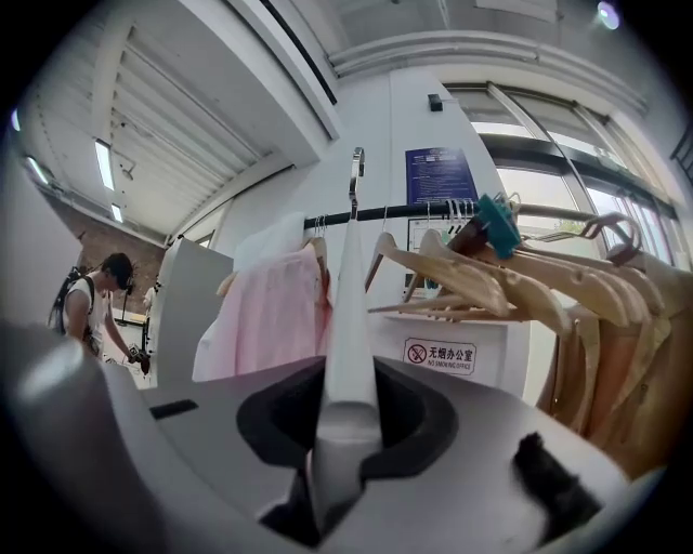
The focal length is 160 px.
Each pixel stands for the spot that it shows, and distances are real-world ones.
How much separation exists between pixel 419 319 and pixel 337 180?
882 mm

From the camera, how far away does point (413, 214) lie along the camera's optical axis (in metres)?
0.306

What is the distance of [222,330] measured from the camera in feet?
0.377

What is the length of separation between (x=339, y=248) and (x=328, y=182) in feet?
1.671

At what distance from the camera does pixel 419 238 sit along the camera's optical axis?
577 mm

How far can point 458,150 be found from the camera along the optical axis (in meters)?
0.604

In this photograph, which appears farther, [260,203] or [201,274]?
[260,203]

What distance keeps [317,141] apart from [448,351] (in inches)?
58.30

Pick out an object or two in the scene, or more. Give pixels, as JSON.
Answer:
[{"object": "hanger", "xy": [350, 314]}]

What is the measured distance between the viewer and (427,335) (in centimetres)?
50.8

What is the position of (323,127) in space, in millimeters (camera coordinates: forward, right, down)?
(1039, -200, -1202)

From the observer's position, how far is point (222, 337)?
0.369 feet

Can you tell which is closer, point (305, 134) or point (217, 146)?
point (305, 134)

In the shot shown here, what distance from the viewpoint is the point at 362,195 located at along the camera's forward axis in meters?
0.780

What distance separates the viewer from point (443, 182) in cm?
59.0

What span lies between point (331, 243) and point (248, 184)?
1379 millimetres

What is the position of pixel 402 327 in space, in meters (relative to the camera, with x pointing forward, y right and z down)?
(0.549, 0.192, 0.182)

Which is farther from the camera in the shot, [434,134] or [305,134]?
[305,134]
